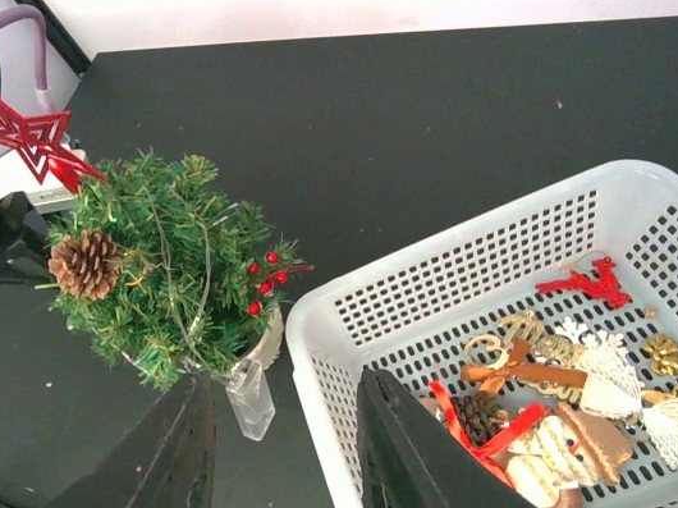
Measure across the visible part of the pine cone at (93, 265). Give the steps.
True size ≈ 4.4 cm
Edge pixels: (49, 258), (119, 269)
Size in pixels = √((119 − 49)² + (269 − 258)²) = 71 px
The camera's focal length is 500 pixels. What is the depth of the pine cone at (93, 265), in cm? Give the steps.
Distance = focal length × true size ÷ size in pixels = 500 × 4.4 ÷ 71 = 31.0 cm
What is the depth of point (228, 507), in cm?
47.5
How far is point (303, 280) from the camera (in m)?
0.574
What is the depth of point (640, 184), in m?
0.410
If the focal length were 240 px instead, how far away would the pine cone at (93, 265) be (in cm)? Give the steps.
Distance = focal length × true size ÷ size in pixels = 240 × 4.4 ÷ 71 = 14.9 cm
